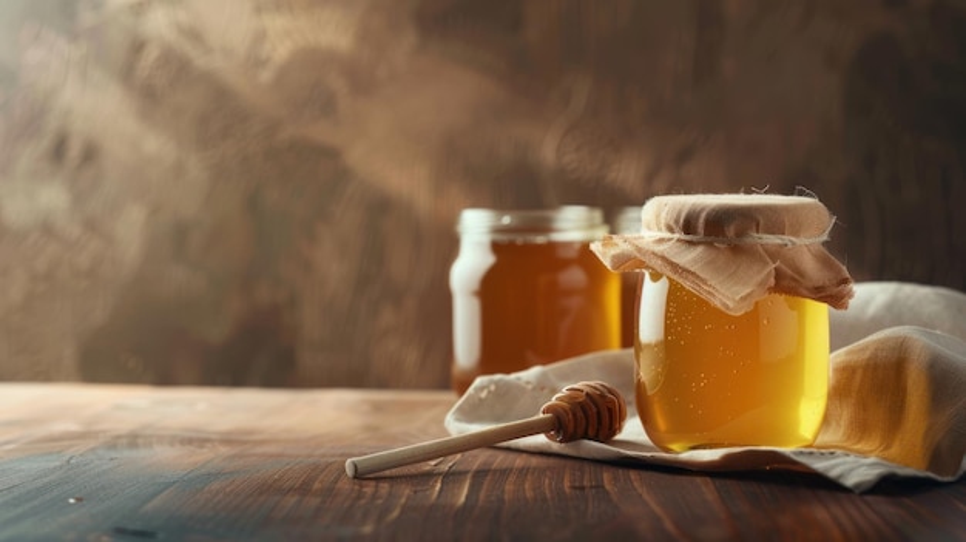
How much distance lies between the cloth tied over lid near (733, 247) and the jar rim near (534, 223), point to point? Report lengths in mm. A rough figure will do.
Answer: about 206 millimeters
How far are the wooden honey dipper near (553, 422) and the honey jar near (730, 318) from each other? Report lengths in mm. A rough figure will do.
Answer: about 87 millimeters
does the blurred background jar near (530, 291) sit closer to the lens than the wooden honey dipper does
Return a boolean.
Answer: false
